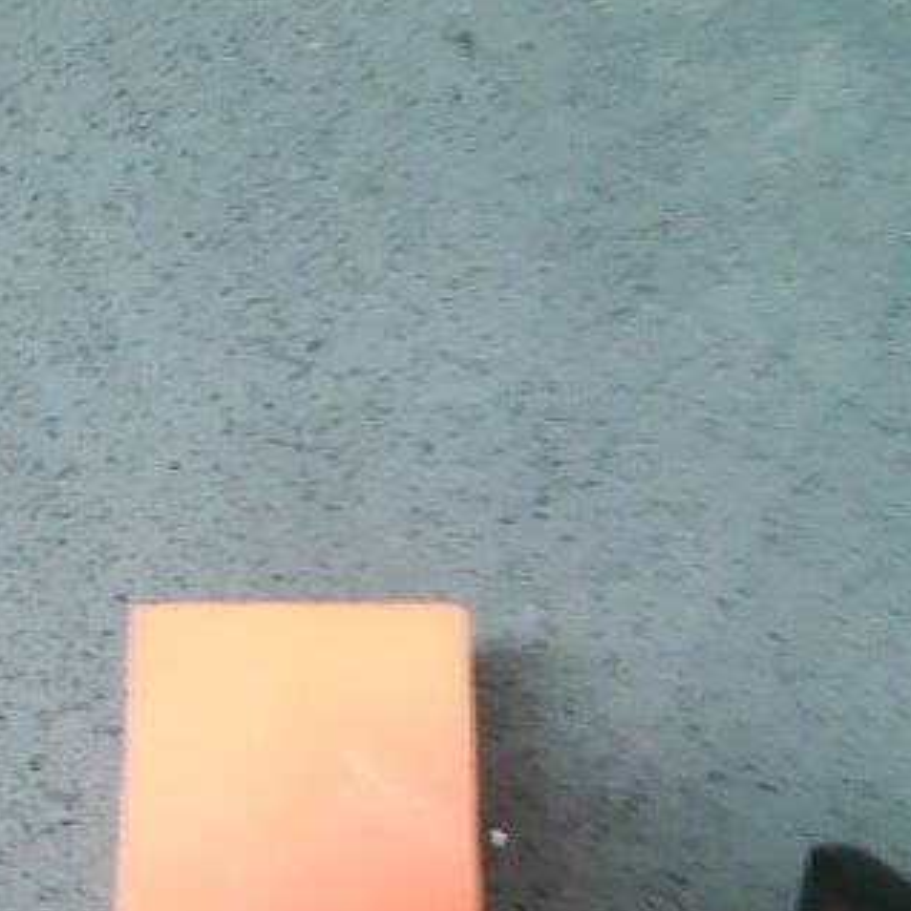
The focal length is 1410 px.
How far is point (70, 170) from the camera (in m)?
0.38
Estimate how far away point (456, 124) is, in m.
0.38
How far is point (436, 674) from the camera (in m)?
0.24
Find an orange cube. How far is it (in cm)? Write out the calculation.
Location: (296, 869)
Edge pixels: (125, 808), (478, 813)
Apparent span = √((478 − 125)² + (813 − 808)²) = 353 px
Real span ≈ 5.8 cm
Distance = focal length × real span ÷ apparent span = 1410 × 5.8 ÷ 353 = 23.2 cm
